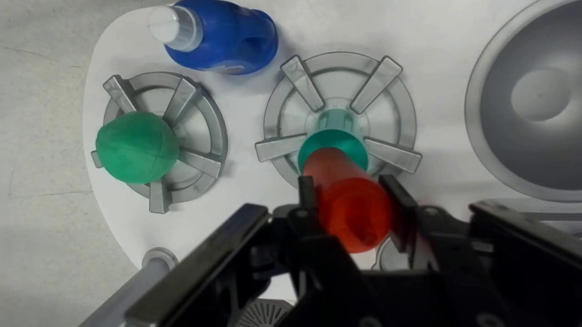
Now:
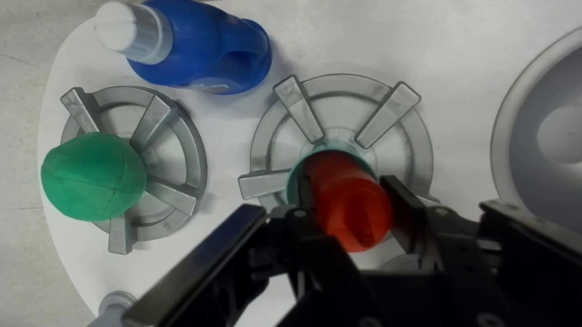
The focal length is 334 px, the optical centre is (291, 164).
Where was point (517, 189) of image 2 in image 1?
[487, 142]
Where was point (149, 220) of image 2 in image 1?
[181, 185]
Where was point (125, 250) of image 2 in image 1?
[163, 210]
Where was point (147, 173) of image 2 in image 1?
[179, 144]
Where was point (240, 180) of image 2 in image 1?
[256, 145]
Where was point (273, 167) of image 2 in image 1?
[283, 134]
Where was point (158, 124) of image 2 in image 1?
[186, 102]
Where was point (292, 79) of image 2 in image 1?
[295, 58]
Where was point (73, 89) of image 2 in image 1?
[113, 76]
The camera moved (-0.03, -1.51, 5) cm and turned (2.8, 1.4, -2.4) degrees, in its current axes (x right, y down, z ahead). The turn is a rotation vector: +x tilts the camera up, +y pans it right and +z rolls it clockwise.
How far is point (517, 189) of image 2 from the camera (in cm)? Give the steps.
Match in image 1: (487, 142)
Lens distortion: small
Corrected for the turn = (487, 142) rotated by (-2.8, -1.4, 2.4) degrees = (476, 166)
Shift in x = 476 - 517 = -41 px
Pixels from centre = 476 - 291 = 185 px
Depth = (focal length · move right - pixels from centre · move ahead) / shift = (334 · (-0.03) - 185 · 5) / (-41) = (-10.02 - 925) / (-41) = -935.02 / (-41) = 22.8 cm
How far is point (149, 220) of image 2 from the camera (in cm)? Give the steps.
Match in image 1: (181, 185)
Lens distortion: small
Corrected for the turn = (181, 185) rotated by (-2.8, -1.4, 2.4) degrees = (170, 197)
Shift in y = 197 - 220 = -23 px
Pixels from centre = 197 - 164 = 33 px
Depth = (focal length · move down - pixels from centre · move ahead) / shift = (334 · (-1.51) - 33 · 5) / (-23) = (-504.34 - 165) / (-23) = -669.34 / (-23) = 29.1 cm
